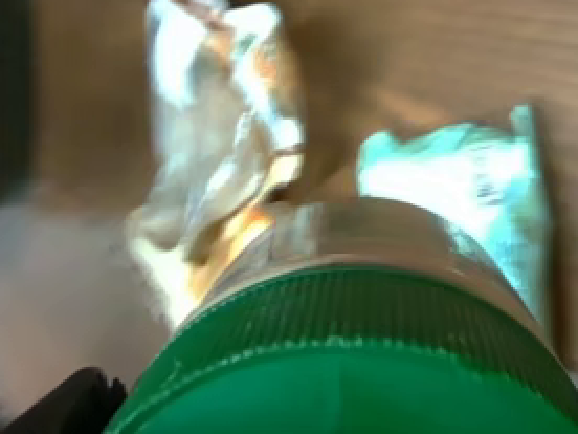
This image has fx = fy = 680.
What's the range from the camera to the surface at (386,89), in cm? about 29.2cm
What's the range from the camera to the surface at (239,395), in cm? about 7.0cm
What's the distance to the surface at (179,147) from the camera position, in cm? about 33.9cm
